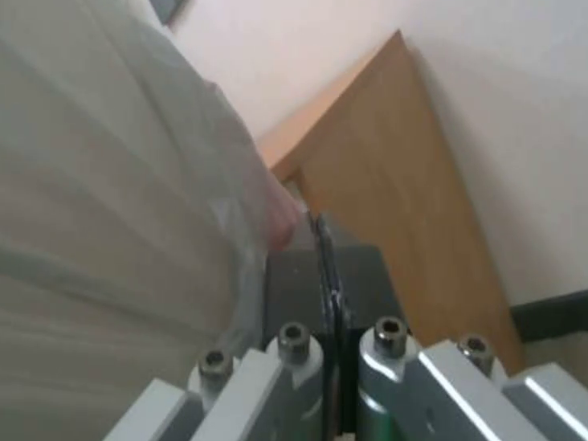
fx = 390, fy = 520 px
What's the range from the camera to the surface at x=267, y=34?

Approximately 26.5 in.

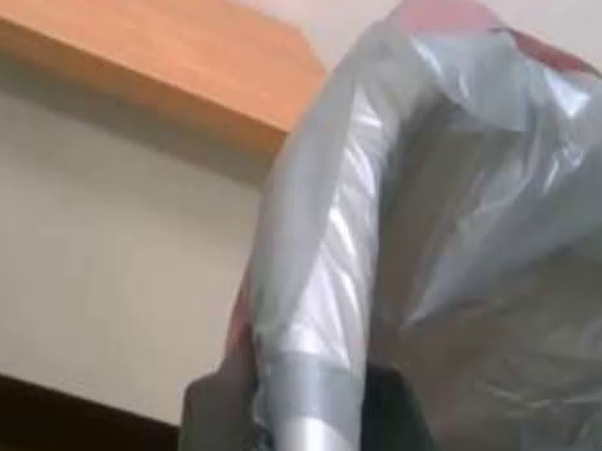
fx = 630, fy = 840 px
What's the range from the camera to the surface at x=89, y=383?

Approximately 15.2 in.

